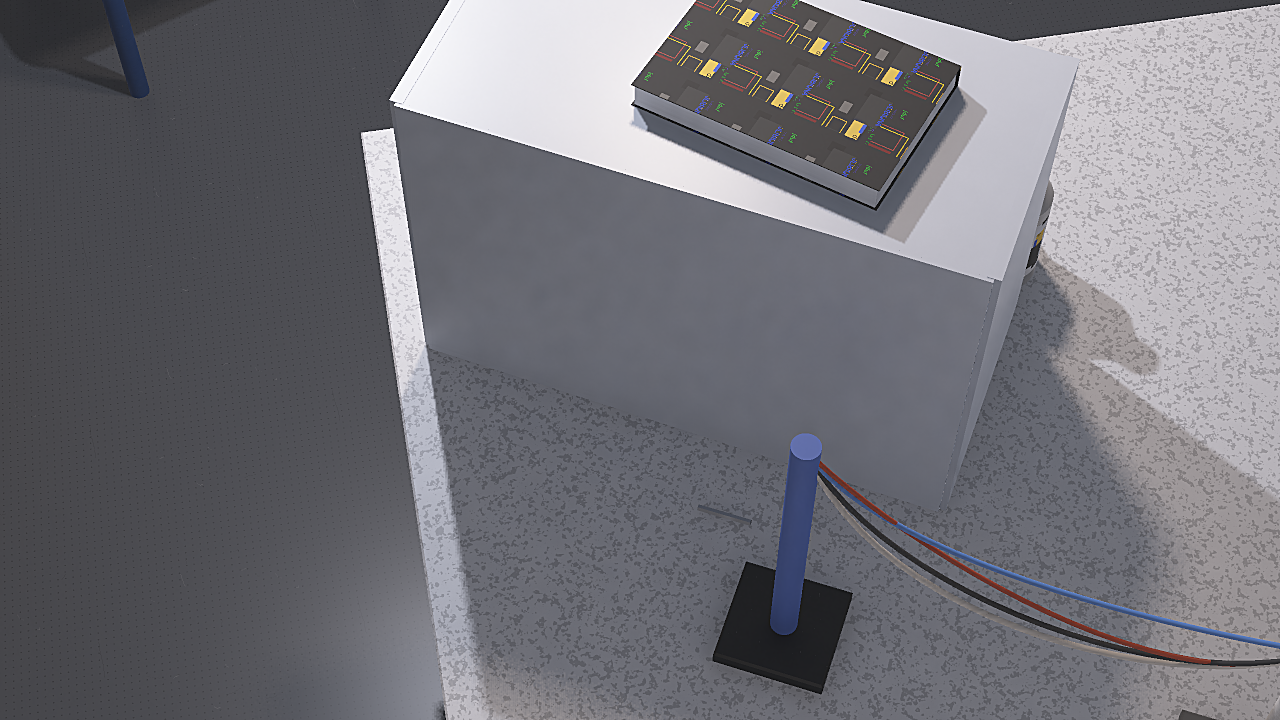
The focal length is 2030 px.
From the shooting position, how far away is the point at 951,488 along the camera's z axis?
1.715 metres

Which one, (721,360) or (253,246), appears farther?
(253,246)

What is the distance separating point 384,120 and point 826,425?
134.7 cm

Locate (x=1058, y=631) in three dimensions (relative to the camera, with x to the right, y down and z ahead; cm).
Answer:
(31.4, 20.4, 152.5)

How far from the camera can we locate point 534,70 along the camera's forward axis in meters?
1.587

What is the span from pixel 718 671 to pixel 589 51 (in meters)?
0.510

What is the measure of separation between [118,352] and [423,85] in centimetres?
120.2

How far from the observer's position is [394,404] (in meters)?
2.601

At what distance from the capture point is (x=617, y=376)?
1756mm

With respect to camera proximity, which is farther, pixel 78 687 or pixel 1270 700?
pixel 78 687

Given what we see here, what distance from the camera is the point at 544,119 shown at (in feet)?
5.113

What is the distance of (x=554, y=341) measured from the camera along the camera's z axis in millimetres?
1748

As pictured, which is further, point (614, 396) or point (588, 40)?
point (614, 396)

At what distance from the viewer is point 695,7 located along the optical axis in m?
1.594

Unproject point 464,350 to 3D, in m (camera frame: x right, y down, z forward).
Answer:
(-0.157, -0.009, 1.815)

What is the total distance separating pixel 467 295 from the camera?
1742mm

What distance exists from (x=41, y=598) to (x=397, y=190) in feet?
2.726

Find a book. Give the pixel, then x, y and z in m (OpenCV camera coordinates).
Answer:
[799,91], at (0.121, -0.204, 1.544)
